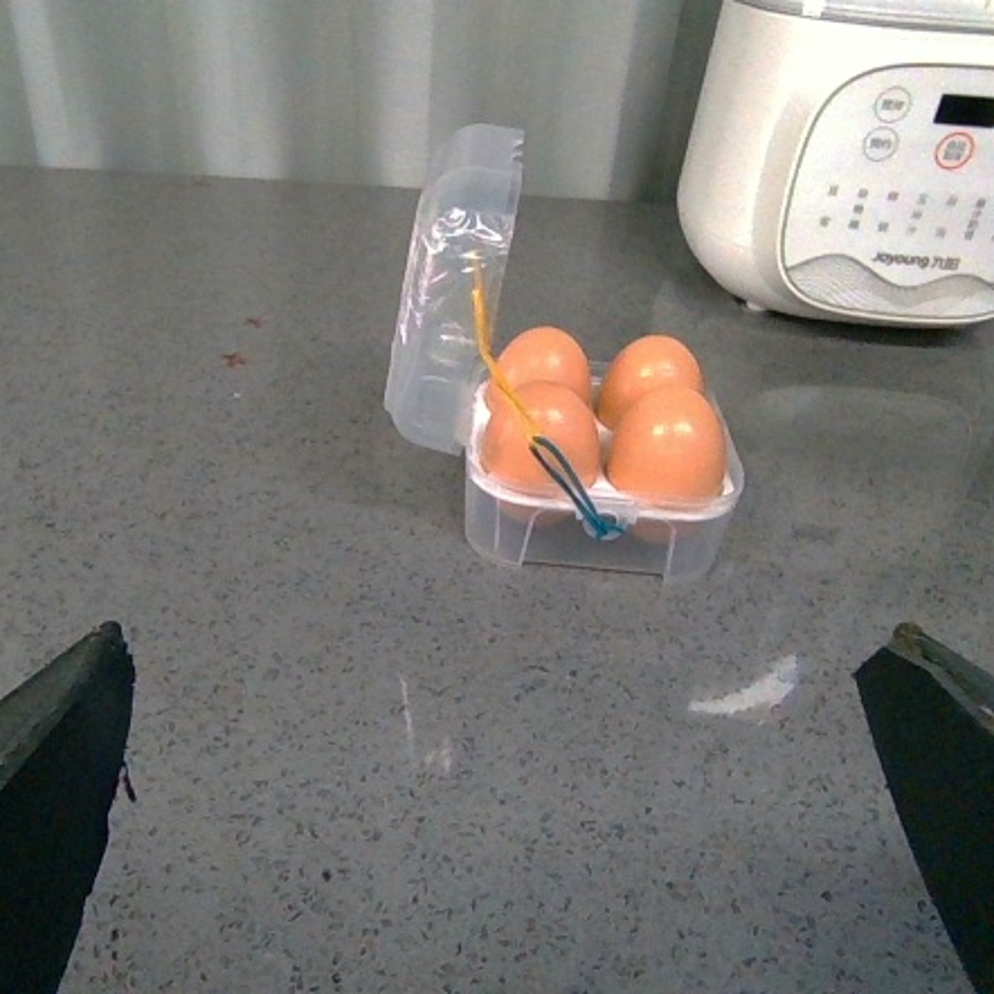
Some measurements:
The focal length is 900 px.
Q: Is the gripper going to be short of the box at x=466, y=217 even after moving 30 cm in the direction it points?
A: No
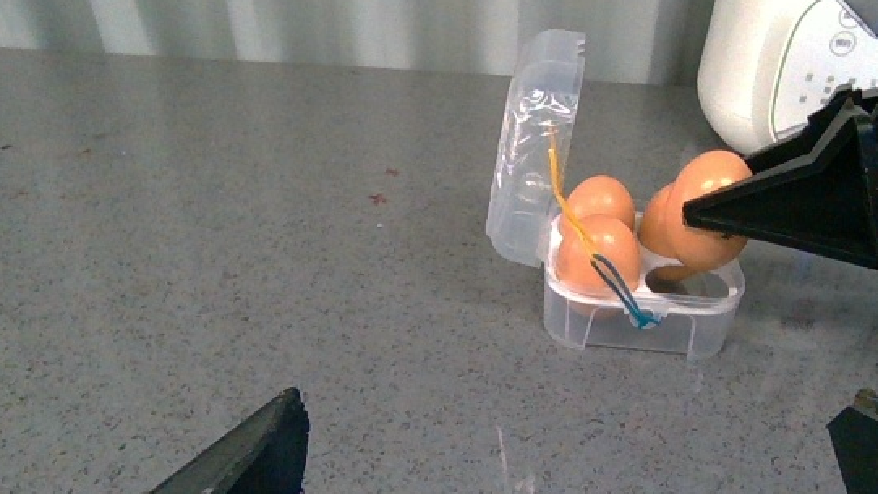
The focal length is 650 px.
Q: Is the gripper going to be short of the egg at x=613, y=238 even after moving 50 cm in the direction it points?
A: No
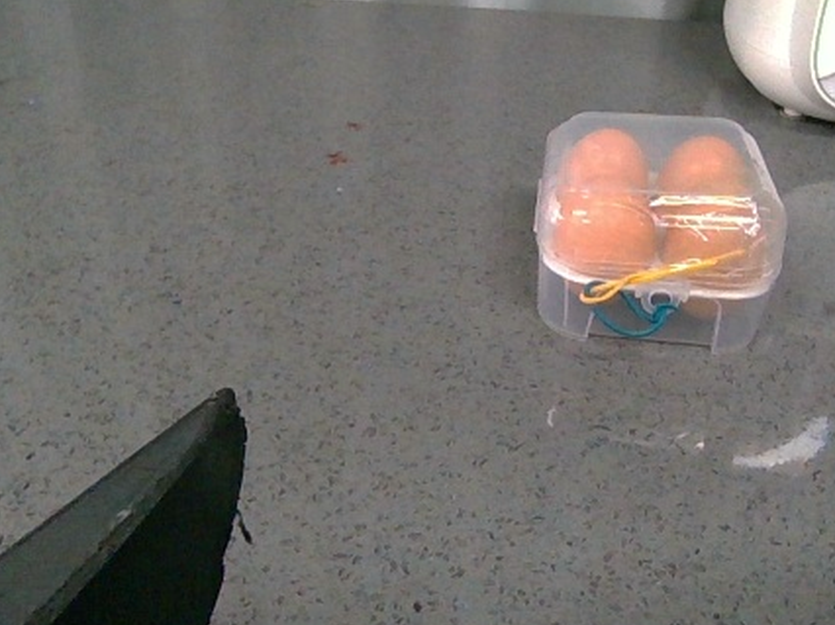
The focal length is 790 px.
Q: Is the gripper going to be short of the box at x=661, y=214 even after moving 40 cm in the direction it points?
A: No
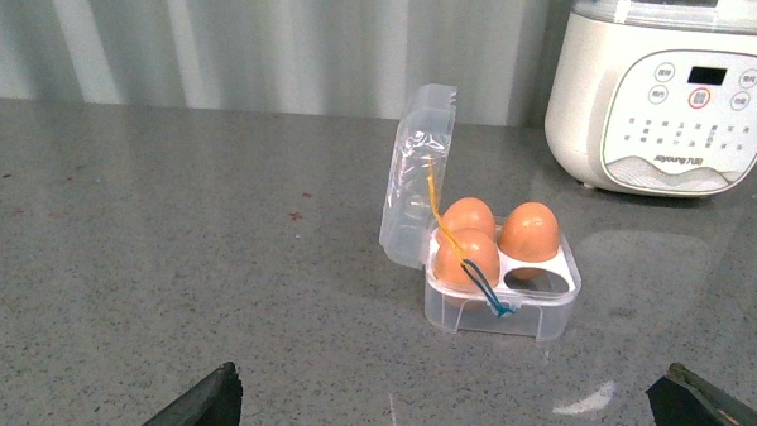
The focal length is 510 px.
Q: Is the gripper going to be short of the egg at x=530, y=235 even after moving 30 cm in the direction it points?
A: No
